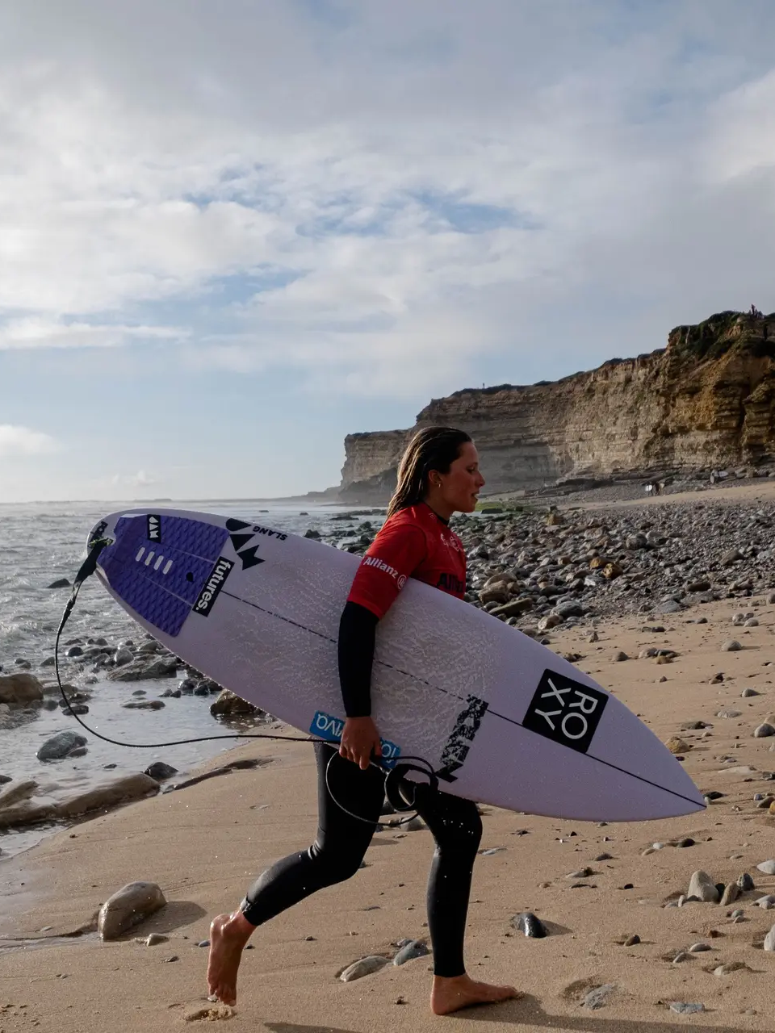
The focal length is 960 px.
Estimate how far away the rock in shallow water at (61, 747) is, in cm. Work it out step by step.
Edges: (36, 752), (87, 741)
Actual size ≈ 38.0 cm
Size in pixels = √((87 - 36)² + (752 - 741)²) = 52 px
Distance from the camera = focal length × actual size / size in pixels = 960 × 38.0 / 52 = 701.5 cm
